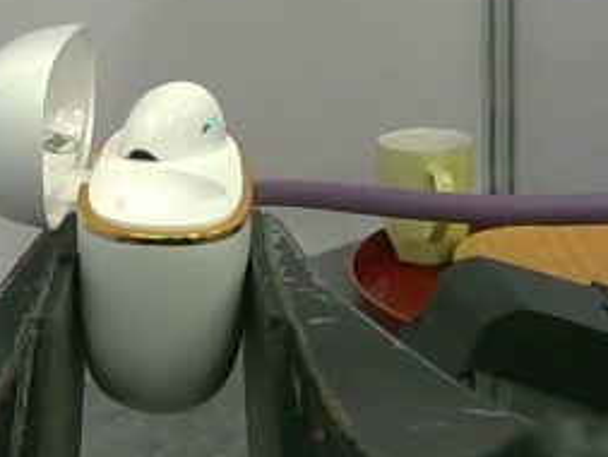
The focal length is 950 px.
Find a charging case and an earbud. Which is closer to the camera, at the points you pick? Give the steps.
Charging case: pixel (159, 224), depth ≈ 11.2 cm
Earbud: pixel (176, 123), depth ≈ 13.4 cm
Compare the depths: 11.2 < 13.4
Closer: charging case
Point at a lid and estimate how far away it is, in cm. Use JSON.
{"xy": [27, 104], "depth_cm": 11.4}
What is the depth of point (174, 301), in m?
0.11
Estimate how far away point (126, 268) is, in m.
0.11
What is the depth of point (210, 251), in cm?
11.3
